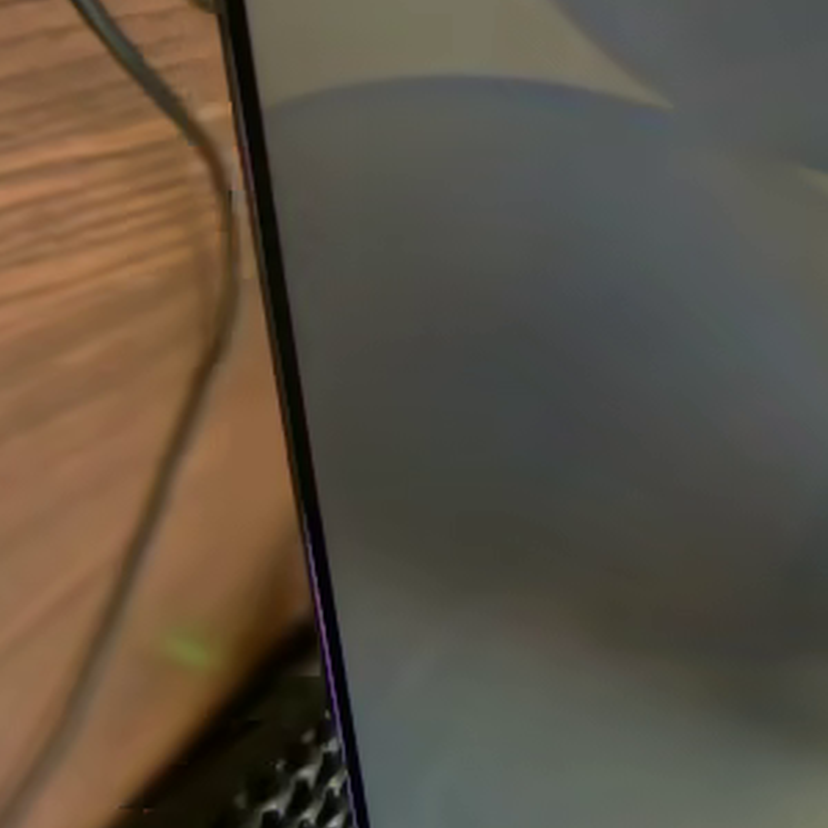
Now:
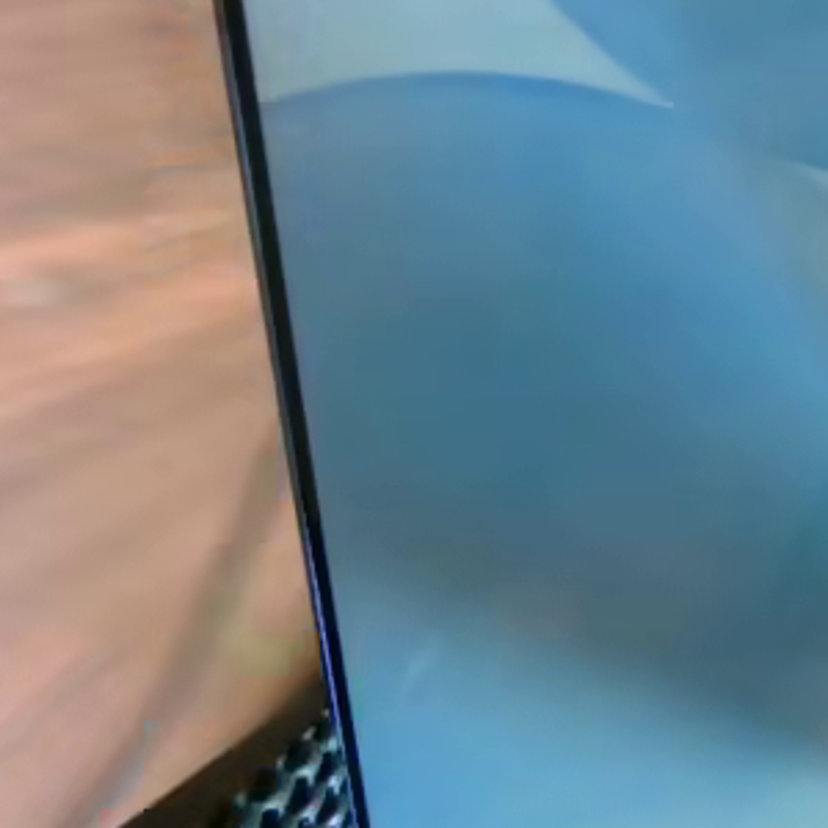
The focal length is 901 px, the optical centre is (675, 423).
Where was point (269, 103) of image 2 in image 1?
moved
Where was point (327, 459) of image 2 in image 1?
moved
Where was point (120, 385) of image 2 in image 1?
out of view
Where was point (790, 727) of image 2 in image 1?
moved
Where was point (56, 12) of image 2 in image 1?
out of view
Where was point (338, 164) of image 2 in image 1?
moved
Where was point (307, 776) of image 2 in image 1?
on the gripper
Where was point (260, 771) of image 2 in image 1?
on the gripper
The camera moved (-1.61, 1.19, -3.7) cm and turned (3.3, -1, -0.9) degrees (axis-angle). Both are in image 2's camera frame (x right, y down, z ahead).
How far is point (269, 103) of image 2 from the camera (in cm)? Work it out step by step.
In image 1: it moved, so can't triangulate
Estimated depth ~ 6.8 cm
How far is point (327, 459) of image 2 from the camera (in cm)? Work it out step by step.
In image 1: it moved, so can't triangulate
Estimated depth ~ 7.8 cm
